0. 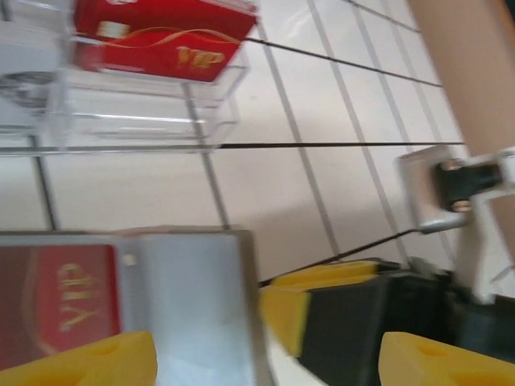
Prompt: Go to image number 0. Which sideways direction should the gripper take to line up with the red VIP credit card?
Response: Left.

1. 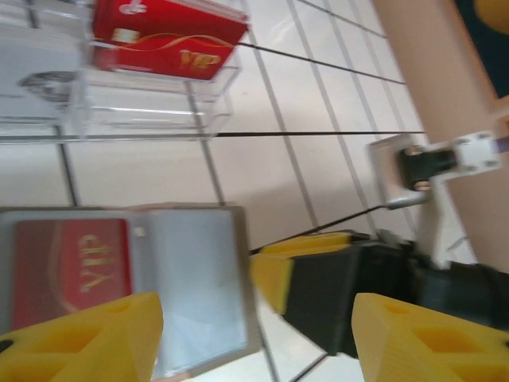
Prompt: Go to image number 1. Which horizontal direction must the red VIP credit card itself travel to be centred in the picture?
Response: Right.

